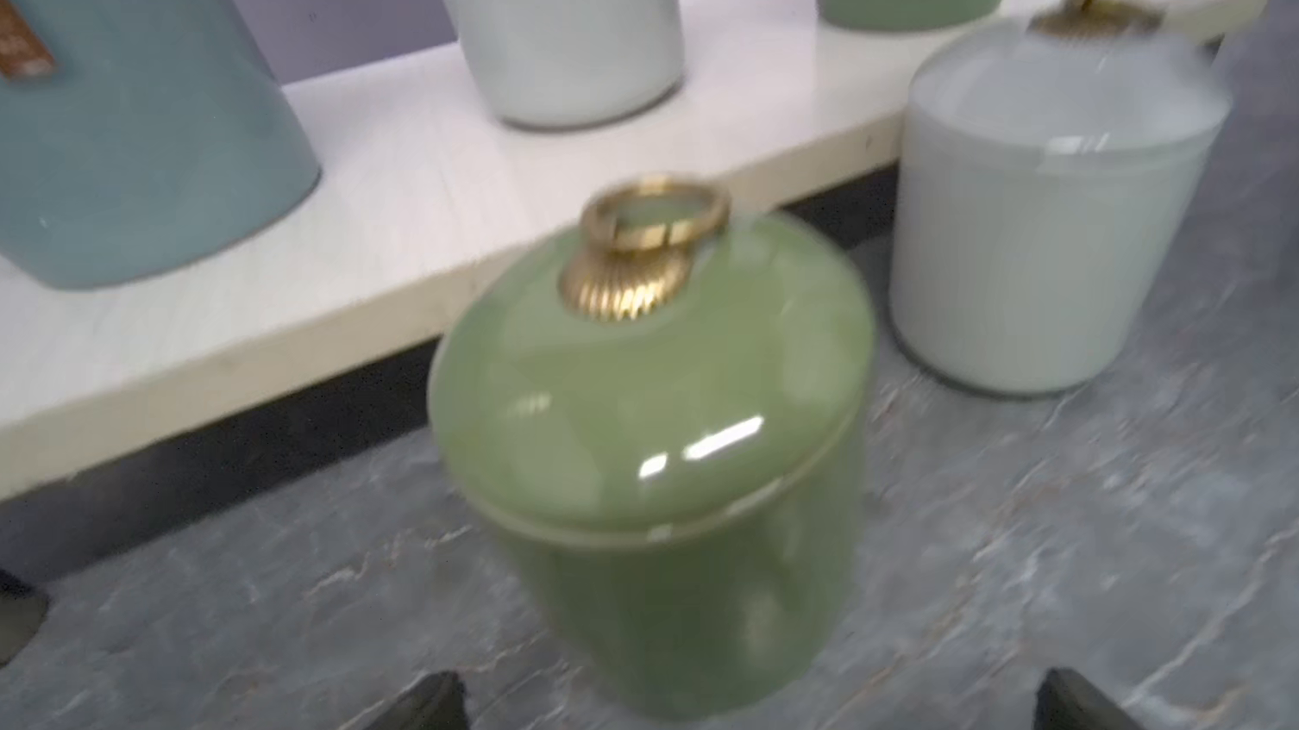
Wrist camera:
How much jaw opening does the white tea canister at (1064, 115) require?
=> 0.071 metres
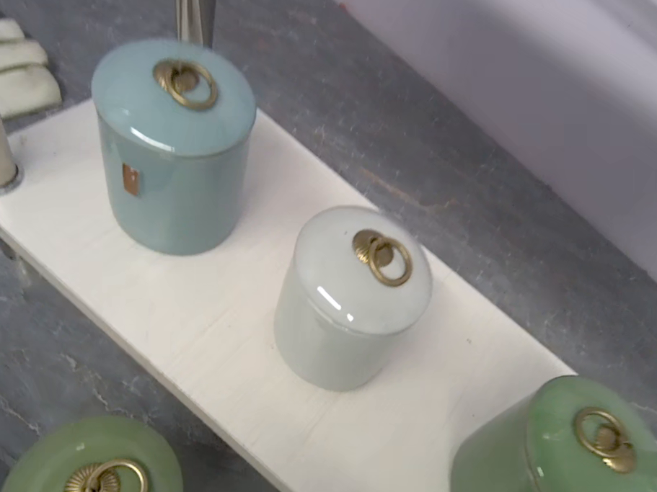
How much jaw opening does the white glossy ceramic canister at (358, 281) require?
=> 0.064 metres
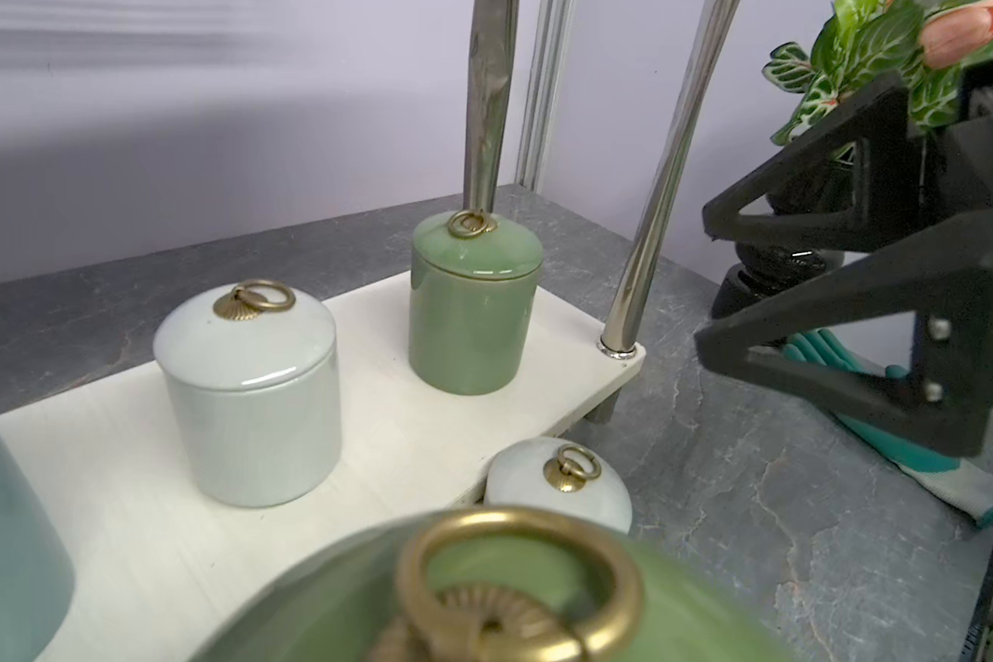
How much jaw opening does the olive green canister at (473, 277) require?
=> 0.073 metres
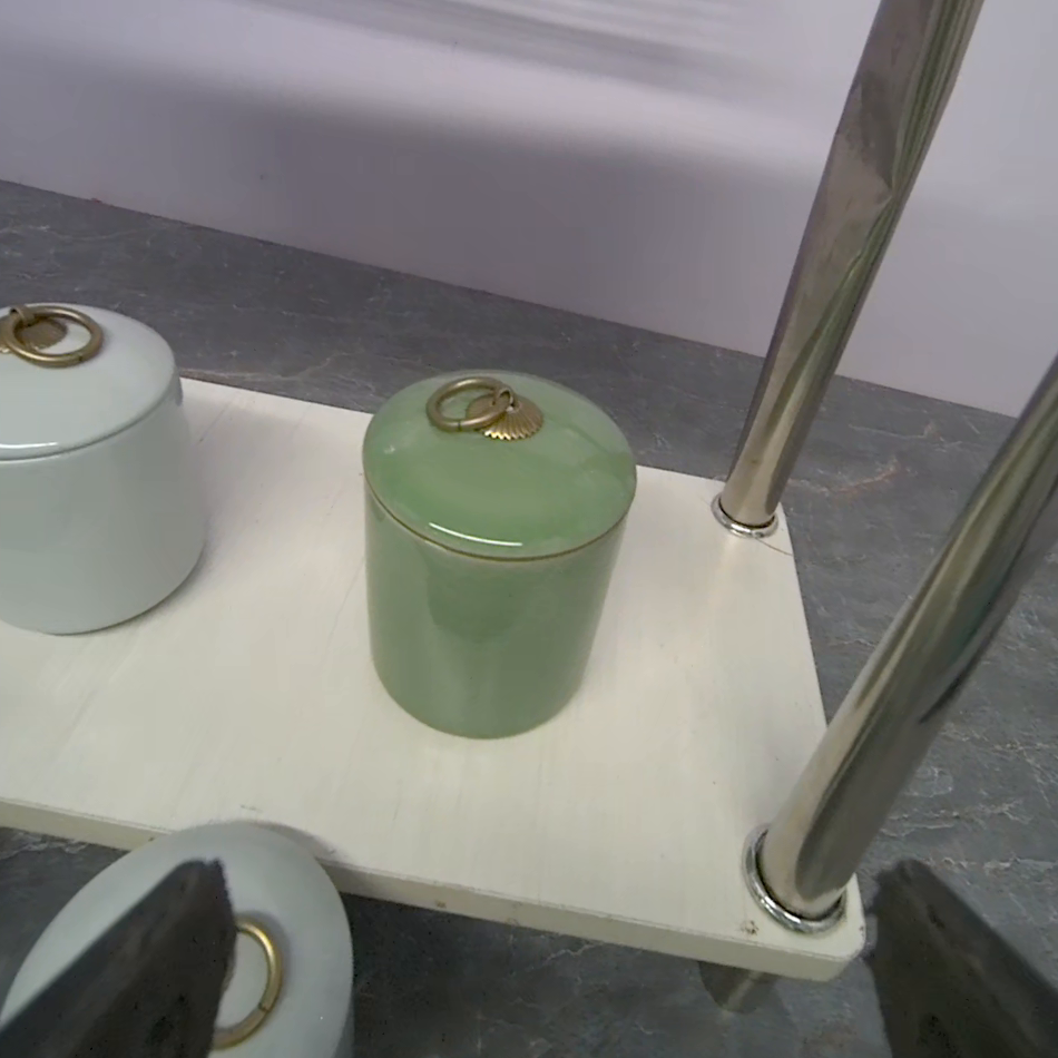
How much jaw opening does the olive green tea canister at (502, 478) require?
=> 0.072 metres
